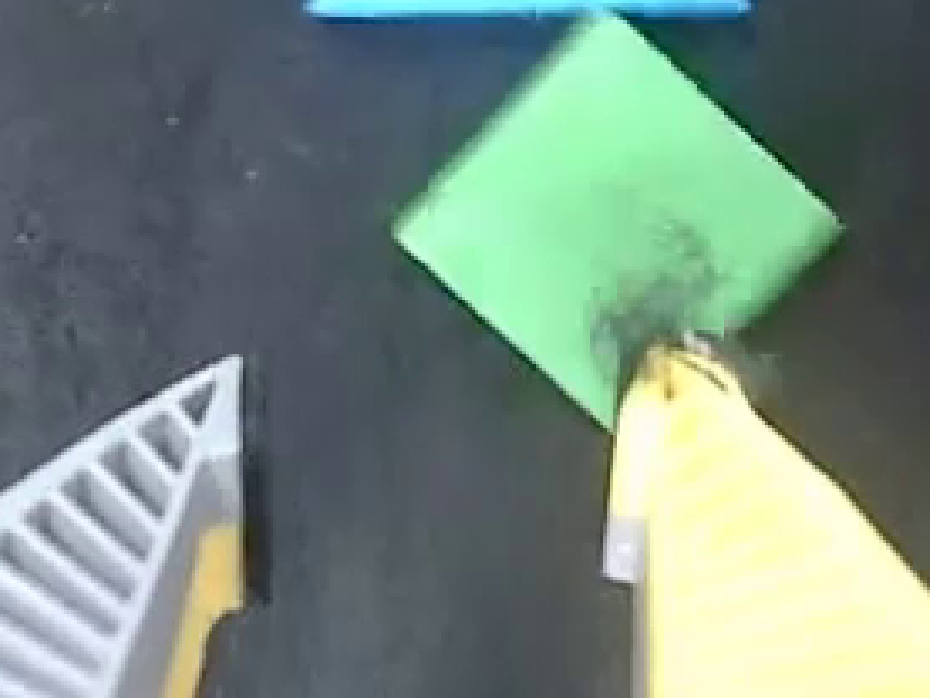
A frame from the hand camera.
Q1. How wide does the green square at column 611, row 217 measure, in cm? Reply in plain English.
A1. From the image, the width of the green square at column 611, row 217 is estimated at 3.6 cm.

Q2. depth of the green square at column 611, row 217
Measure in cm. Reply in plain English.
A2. Seen from the camera, the green square at column 611, row 217 lies at a depth of 17.1 cm.

